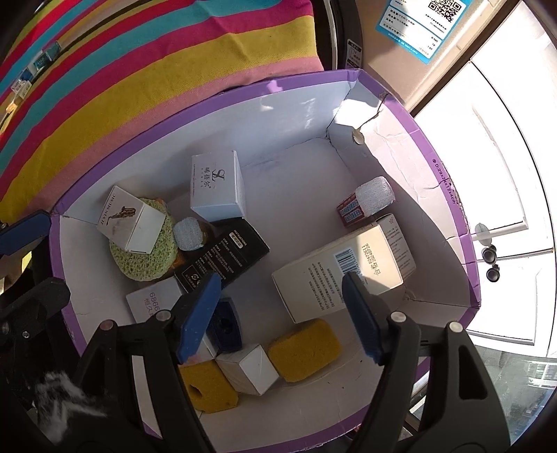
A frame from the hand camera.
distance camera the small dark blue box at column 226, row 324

about 18.1 cm

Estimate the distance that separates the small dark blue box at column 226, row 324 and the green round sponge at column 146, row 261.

about 9.5 cm

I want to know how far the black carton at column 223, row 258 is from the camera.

about 17.6 cm

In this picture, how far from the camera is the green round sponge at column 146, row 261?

about 16.2 cm

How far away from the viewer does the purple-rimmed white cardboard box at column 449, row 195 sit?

about 13.6 cm

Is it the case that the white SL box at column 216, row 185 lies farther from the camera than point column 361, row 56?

no

